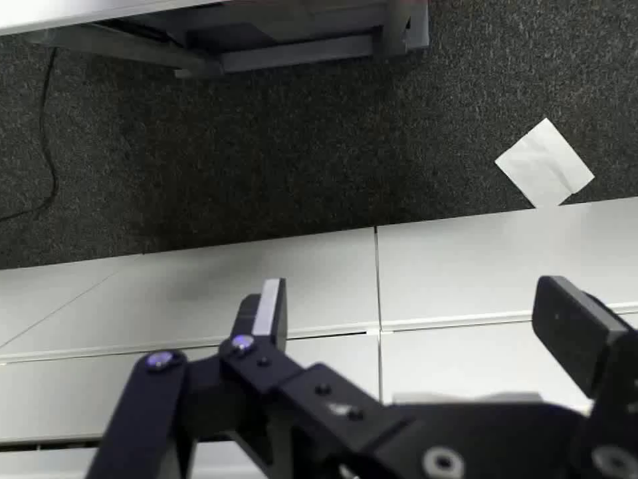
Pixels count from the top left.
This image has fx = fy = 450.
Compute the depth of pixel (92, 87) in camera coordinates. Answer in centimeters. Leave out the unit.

121.6

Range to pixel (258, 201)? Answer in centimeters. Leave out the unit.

121.2

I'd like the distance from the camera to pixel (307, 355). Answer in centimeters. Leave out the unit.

55.3

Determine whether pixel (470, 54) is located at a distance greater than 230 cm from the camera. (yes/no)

no

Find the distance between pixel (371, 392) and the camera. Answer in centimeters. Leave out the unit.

46.0

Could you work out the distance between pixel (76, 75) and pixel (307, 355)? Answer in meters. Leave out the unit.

1.083

